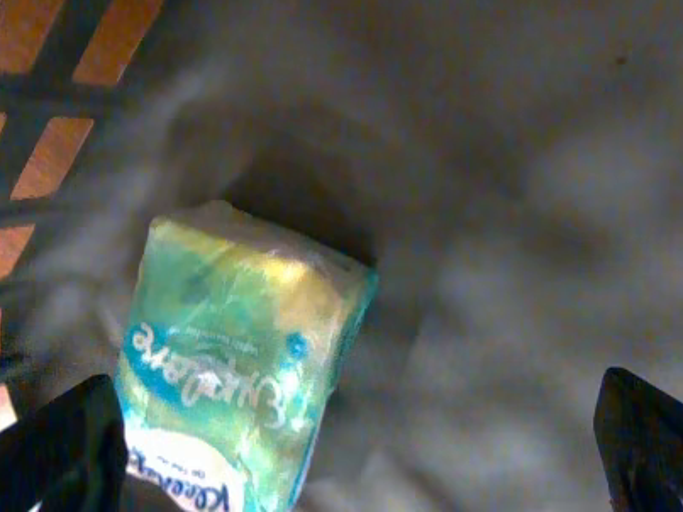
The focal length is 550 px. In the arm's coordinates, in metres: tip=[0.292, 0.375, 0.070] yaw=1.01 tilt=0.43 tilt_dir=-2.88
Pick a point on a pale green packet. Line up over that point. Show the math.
Pale green packet: at (253, 299)
Going straight down, the gripper lands at: (420, 307)
Error right in the picture ≈ -0.035 m
Error up in the picture ≈ 0.006 m
Picture right, in the arm's axes = (cos(yaw), sin(yaw)) = (cos(1.01), sin(1.01)) = (0.532, 0.847)
Picture up, in the arm's axes = (-sin(yaw), cos(yaw)) = (-0.847, 0.532)
Move = error right * picture right + error up * picture up = -0.035 * (0.532, 0.847) + 0.006 * (-0.847, 0.532) = (-0.024, -0.026) m
Target = tip + move = (0.292, 0.375) + (-0.024, -0.026) = (0.268, 0.349) m
Length of the move = sqrt((-0.024)^2 + (-0.026)^2) = 0.035 m
Lined up before moving (within 0.02 m)? 0.035 >= 0.02, so no
